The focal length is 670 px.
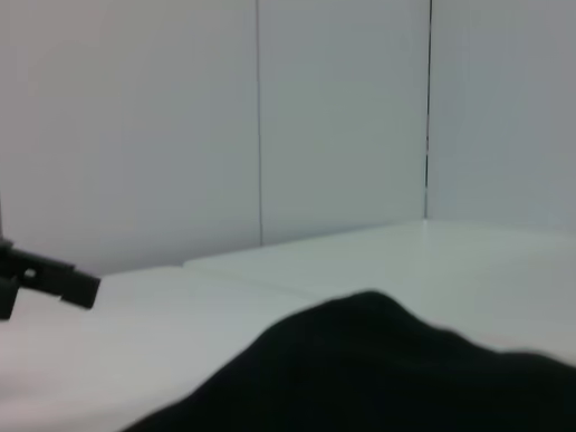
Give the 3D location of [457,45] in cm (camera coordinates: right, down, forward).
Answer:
(30.5, -30.9, 121.0)

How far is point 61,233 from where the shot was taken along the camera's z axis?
0.888 metres

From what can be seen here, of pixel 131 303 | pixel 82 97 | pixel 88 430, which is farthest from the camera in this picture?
pixel 82 97

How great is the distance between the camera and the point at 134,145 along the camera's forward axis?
936 mm

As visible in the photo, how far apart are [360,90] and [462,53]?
0.204 metres

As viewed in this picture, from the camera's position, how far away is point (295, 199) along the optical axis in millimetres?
1119

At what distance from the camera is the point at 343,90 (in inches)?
45.38

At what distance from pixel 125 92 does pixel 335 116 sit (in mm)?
377

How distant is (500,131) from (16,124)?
0.767 m

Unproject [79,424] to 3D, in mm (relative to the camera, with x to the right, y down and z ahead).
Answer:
(-129, 130, 434)

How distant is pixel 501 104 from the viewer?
1.152 meters

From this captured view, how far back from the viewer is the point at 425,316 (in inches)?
25.79

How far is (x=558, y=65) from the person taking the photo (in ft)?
3.498

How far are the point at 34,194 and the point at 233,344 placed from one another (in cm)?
41.0

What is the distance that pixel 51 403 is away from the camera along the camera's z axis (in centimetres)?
47.1

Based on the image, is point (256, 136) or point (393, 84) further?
point (393, 84)

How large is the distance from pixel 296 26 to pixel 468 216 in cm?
46.5

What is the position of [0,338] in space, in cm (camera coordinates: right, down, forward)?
(-25.3, 10.8, 61.7)

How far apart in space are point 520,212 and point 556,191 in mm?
76

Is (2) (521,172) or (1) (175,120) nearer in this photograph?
(1) (175,120)

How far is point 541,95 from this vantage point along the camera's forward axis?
1.094 m

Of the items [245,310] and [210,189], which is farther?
[210,189]

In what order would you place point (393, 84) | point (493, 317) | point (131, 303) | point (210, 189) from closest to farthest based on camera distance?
point (493, 317), point (131, 303), point (210, 189), point (393, 84)
